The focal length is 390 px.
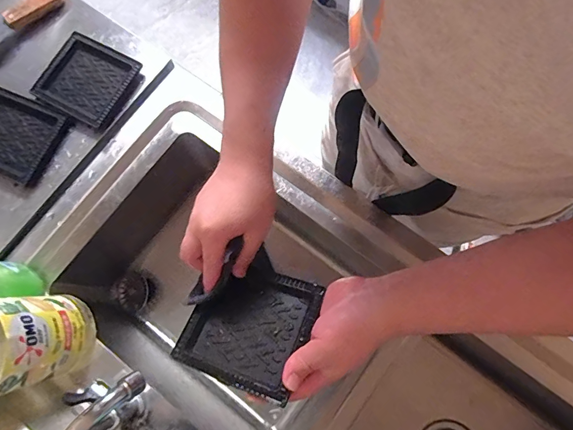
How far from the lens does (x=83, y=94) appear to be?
2.071ft

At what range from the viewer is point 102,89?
633 mm

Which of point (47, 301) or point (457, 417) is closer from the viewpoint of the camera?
point (47, 301)

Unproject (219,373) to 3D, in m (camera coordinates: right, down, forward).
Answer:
(-0.067, 0.160, 0.390)

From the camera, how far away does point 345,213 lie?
2.437ft

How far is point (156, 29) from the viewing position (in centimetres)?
176.4

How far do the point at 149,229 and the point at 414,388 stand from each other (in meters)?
0.59

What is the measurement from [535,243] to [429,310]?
10.5 cm

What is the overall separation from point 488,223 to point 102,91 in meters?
0.63

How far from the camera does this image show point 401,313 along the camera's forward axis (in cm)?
33.9

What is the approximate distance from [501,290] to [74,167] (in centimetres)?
59.8

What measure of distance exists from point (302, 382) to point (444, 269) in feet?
0.54

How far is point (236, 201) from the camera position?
0.38 m

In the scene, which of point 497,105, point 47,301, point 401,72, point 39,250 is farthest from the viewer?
point 39,250

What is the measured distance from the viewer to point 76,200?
59.8 centimetres

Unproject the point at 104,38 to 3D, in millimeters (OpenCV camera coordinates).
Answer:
(-314, -304, 665)

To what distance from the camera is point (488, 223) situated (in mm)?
544

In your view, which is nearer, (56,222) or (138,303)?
(56,222)

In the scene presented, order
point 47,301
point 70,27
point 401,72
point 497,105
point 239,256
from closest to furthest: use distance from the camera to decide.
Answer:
point 497,105
point 401,72
point 239,256
point 47,301
point 70,27

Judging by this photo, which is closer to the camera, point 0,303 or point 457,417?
point 0,303

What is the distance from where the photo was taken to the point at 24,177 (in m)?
0.58

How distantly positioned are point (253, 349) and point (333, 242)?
0.34 meters

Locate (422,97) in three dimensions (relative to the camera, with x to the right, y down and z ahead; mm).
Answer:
(107, -93, 305)
